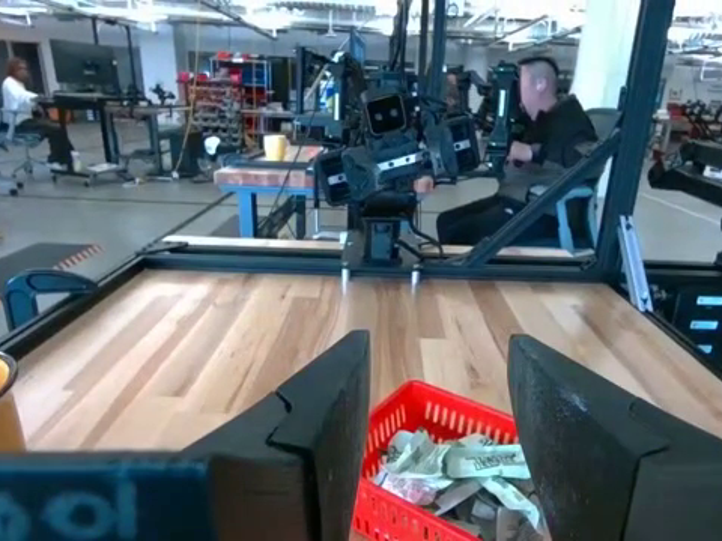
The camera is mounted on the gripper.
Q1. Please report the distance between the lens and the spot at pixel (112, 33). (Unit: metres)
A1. Roughly 4.26 metres

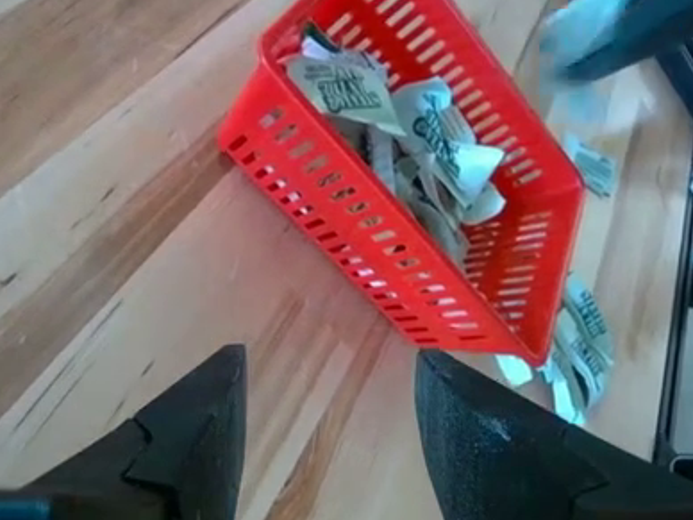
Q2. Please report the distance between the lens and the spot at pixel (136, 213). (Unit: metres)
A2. Roughly 0.19 metres

